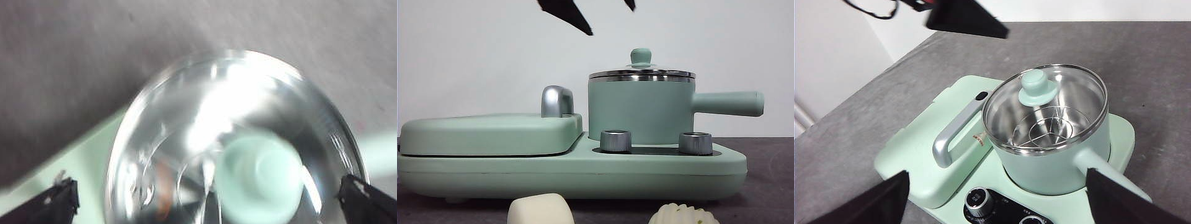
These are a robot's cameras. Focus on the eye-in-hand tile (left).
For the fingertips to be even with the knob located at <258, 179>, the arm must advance 51 millimetres.
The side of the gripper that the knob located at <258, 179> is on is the right.
